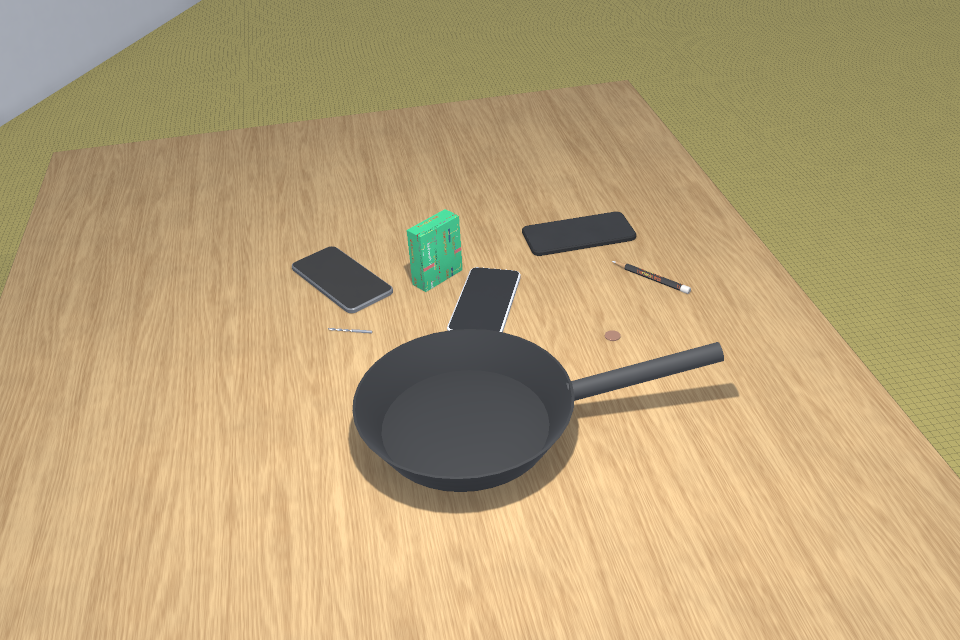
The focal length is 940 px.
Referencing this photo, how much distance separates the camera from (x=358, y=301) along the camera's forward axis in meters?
1.225

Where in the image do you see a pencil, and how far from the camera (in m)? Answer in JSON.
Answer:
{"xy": [654, 277], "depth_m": 1.240}

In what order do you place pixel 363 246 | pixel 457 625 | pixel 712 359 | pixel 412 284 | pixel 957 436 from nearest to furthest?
pixel 457 625 < pixel 712 359 < pixel 412 284 < pixel 363 246 < pixel 957 436

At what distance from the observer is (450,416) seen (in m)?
1.048

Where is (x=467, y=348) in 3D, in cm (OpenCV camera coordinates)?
(-1.5, 3.4, 110.8)

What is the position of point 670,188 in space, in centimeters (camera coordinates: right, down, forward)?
(29.3, -20.2, 143.9)

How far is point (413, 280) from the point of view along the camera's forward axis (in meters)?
1.256

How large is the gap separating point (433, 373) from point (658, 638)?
1.366ft

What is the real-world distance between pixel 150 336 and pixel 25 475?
248mm

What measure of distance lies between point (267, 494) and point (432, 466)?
17.4 cm

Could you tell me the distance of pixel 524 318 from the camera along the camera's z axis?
119.3 cm

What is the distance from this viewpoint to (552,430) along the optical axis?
101.1 centimetres

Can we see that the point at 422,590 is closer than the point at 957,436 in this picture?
Yes

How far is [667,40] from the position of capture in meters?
3.841

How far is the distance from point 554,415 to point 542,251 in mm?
340

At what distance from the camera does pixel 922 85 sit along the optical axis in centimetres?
338.6

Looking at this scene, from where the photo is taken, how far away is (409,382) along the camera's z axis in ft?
3.579

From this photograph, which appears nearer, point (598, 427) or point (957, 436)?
point (598, 427)
